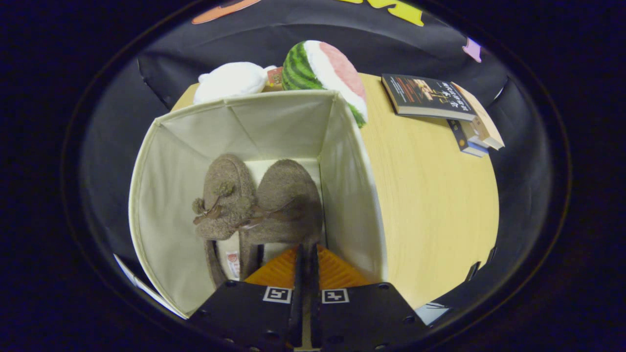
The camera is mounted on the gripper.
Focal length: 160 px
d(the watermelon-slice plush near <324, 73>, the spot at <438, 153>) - 33 cm.
